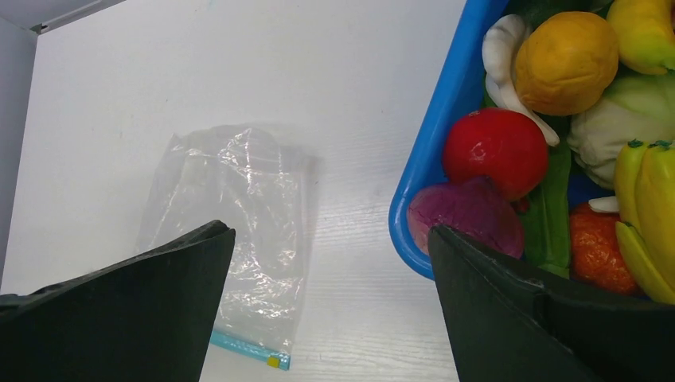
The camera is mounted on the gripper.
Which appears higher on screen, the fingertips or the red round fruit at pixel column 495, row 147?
the red round fruit at pixel column 495, row 147
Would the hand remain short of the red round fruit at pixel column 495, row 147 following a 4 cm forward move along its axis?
yes
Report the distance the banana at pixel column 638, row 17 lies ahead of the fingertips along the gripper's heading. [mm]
143 mm
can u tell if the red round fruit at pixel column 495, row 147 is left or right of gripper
right
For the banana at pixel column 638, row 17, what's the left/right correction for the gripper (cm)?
right by 20 cm
